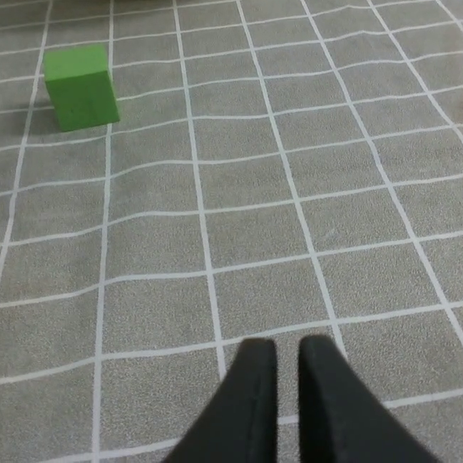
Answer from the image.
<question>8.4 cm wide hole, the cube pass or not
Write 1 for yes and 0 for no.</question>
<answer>1</answer>
